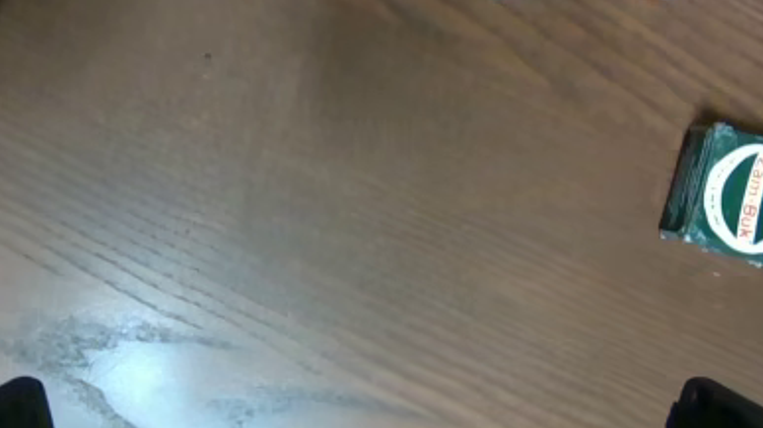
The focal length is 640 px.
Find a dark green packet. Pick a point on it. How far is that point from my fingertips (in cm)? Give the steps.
Where the fingertips would meet: at (349, 417), depth ≈ 9.5 cm
Dark green packet: at (734, 212), depth ≈ 32.3 cm
Forward = object depth − fingertip depth = 32.3 − 9.5 = 22.8 cm
Right of the fingertips ≈ 19.3 cm
Down from the fingertips ≈ -2.3 cm
Total distance = √(forward² + right² + down²) = √(22.8² + 19.3² + (-2.3)²) = 30.0 cm
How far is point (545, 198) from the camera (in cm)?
33.7
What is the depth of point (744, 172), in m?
0.323
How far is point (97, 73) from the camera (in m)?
0.309
